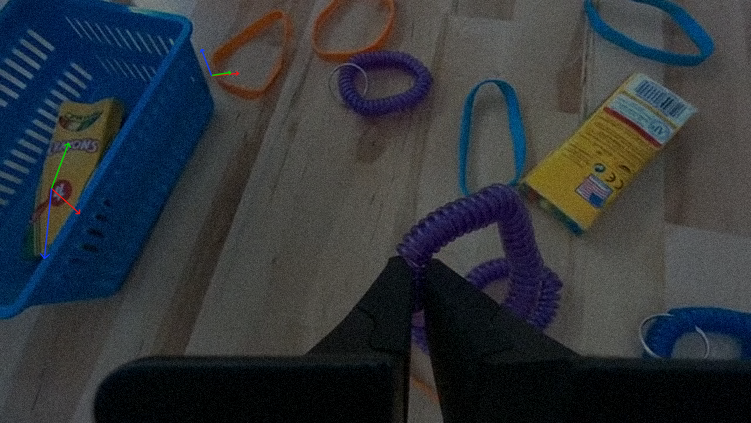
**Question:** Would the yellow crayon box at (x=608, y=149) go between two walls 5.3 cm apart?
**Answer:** Yes.

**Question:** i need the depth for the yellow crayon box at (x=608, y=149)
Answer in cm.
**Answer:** Approx. 18.9 cm.

